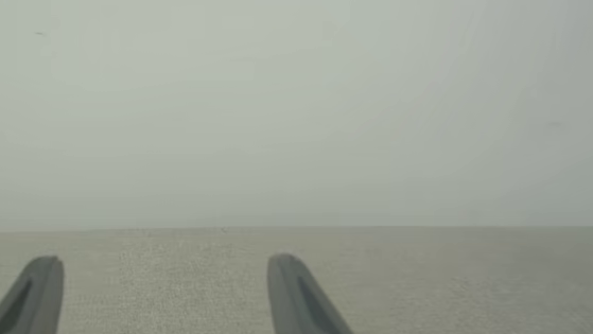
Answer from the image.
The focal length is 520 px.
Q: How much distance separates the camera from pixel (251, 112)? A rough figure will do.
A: Estimated at 65 centimetres.
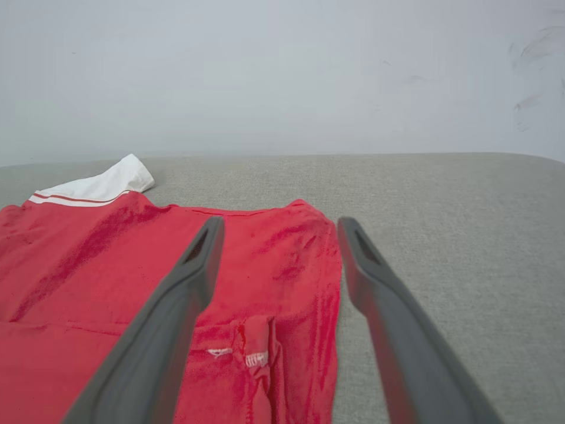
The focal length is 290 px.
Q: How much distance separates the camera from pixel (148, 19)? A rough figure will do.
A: Estimated at 50 centimetres.
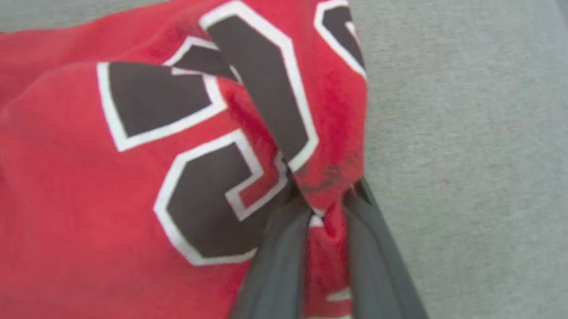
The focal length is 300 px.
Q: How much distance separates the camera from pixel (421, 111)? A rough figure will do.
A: Estimated at 15 centimetres.
